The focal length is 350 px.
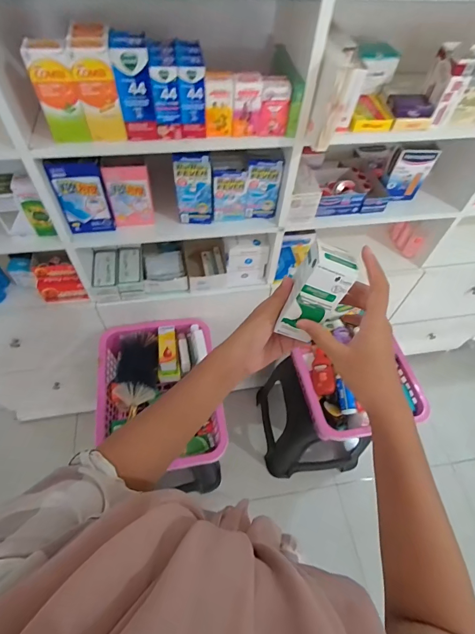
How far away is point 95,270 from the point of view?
0.91 metres

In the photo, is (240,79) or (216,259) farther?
(216,259)

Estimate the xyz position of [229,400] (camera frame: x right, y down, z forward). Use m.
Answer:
(-0.035, 0.354, 1.481)

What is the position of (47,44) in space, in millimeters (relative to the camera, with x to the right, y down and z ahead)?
(-277, -397, 509)

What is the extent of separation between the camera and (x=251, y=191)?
781 millimetres

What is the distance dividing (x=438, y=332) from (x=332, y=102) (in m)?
1.14

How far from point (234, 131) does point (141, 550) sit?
0.64 metres

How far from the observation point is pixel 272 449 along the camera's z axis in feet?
4.30

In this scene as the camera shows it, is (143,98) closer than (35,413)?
Yes

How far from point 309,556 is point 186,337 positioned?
86.6 cm

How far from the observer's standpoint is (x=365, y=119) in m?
0.68

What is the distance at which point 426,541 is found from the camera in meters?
0.35

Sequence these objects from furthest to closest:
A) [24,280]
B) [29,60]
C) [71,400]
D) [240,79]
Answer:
[71,400]
[24,280]
[240,79]
[29,60]

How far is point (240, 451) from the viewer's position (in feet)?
4.59

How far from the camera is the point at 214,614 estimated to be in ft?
0.69

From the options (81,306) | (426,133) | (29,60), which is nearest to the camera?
(29,60)

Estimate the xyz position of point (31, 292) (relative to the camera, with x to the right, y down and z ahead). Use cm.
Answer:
(-60.2, -7.1, 101.9)

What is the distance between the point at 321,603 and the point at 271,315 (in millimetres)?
265

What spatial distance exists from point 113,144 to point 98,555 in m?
0.62

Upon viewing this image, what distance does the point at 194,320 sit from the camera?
1.03m

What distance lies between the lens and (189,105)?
1.927ft

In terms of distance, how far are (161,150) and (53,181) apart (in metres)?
0.22

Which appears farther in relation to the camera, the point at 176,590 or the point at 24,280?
the point at 24,280
